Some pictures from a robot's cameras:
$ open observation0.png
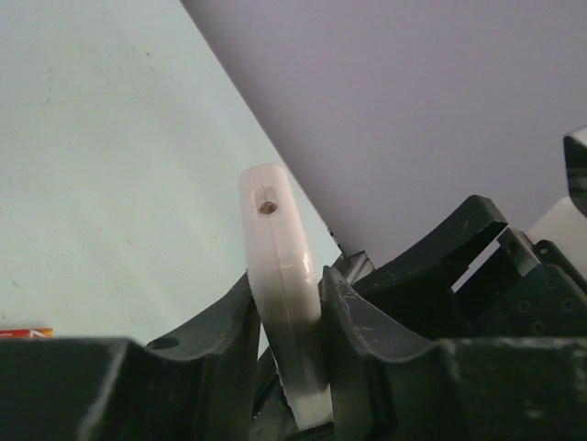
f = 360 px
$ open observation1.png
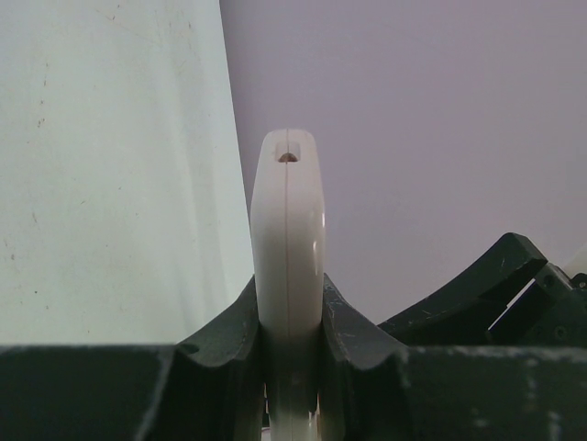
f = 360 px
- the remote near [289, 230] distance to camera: 82 mm
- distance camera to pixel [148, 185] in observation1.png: 367 mm
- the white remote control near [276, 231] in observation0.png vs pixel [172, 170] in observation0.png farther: pixel [172, 170] in observation0.png
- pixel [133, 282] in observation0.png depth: 387 mm
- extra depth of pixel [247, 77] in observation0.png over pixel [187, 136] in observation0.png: 209 mm
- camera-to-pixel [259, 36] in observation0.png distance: 712 mm
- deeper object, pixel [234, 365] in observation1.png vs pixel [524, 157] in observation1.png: pixel [524, 157] in observation1.png
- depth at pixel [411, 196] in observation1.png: 732 mm
